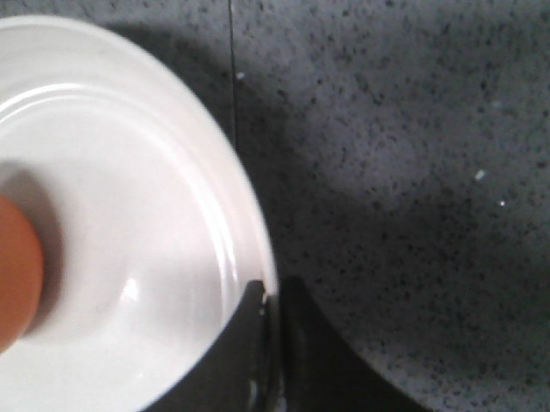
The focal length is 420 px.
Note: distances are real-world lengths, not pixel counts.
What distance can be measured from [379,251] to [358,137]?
0.044m

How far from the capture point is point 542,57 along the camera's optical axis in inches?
5.87

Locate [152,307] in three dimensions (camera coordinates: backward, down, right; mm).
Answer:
(-160, 42, -45)

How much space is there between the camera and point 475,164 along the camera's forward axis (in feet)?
0.503

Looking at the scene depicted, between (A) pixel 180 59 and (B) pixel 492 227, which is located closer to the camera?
(B) pixel 492 227

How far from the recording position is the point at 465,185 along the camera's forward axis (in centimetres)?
15.4

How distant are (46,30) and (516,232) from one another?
0.581 feet

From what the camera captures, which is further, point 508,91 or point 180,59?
point 180,59

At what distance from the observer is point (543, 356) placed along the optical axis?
5.86 inches

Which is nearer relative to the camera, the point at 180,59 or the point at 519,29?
the point at 519,29

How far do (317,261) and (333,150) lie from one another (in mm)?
43

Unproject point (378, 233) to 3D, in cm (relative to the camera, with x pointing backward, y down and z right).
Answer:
(-15.9, 1.4, 4.0)

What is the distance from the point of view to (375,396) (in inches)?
2.48

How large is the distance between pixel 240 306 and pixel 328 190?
7.7 centimetres

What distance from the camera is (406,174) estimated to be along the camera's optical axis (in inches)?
6.21

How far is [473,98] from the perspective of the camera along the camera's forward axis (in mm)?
154

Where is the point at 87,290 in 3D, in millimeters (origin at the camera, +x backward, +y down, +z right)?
(-167, 37, -73)

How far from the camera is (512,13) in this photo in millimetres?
151

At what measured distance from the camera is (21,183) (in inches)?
6.76

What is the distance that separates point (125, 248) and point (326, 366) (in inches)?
4.41

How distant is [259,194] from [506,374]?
0.361 feet
